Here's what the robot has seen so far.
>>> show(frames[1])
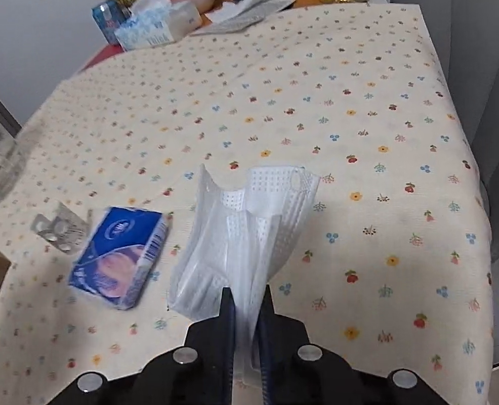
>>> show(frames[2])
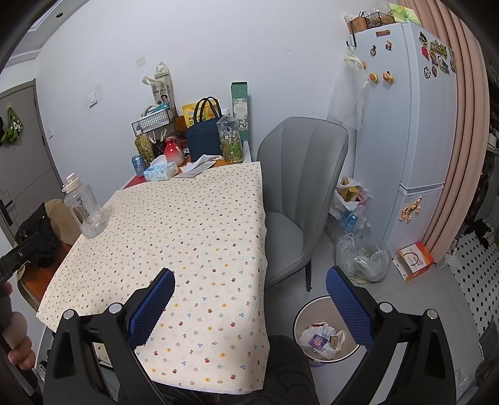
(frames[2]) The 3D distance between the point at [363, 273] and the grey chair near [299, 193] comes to 61.7 cm.
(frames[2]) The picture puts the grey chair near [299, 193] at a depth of 80.3 cm.
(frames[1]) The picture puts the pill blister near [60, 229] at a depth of 21.4 cm.
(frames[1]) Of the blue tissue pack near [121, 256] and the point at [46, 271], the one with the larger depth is the point at [46, 271].
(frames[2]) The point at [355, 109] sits 94.7 cm from the camera.
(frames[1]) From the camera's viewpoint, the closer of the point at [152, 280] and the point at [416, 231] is the point at [416, 231].
